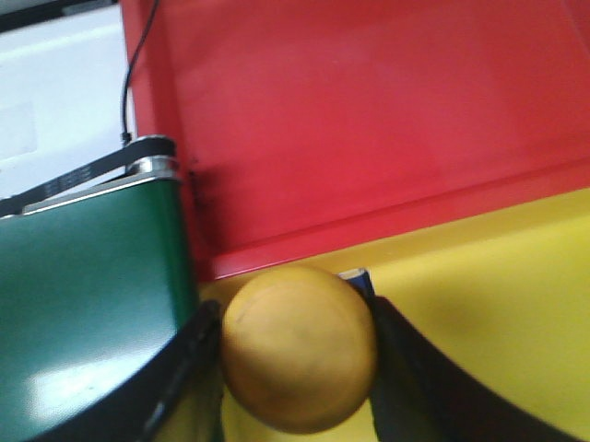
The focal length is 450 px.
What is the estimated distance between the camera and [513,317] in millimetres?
275

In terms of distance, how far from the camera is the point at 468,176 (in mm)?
299

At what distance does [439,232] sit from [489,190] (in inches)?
1.50

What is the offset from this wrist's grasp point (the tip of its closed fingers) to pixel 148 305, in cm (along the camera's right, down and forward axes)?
(-7.4, 1.5, 10.9)

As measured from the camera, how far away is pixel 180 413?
0.073 m

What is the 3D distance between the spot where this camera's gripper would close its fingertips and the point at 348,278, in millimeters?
19

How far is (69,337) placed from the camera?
0.224 metres

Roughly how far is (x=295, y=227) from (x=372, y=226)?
5.5 centimetres

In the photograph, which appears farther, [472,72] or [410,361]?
[472,72]

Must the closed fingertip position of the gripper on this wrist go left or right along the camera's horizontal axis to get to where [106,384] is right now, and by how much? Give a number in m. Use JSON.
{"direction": "left", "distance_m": 0.091}

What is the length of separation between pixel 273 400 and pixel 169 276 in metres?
0.142

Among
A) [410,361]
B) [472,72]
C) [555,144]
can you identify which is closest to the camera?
[410,361]

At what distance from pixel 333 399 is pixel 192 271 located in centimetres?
15.3

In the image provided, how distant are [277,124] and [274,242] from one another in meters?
0.097

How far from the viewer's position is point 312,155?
0.314 metres

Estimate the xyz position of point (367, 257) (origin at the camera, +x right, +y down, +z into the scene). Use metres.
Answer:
(0.046, 0.029, 0.277)

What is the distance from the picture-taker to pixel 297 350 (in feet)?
0.331

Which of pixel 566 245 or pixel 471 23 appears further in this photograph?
pixel 471 23

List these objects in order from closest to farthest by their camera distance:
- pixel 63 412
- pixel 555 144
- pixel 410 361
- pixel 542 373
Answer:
pixel 410 361 < pixel 63 412 < pixel 542 373 < pixel 555 144

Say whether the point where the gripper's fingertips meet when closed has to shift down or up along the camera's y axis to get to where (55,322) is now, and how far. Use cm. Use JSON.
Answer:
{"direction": "down", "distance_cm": 2.4}

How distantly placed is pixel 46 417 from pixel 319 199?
0.192m

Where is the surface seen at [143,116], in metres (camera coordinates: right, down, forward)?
(-0.097, -0.061, 0.298)

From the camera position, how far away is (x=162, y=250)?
0.231m

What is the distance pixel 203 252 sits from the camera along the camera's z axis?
28.2 cm

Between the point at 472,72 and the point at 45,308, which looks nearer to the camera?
the point at 45,308

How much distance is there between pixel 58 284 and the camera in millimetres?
231

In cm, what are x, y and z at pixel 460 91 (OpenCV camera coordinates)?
(11.8, -8.3, 32.0)
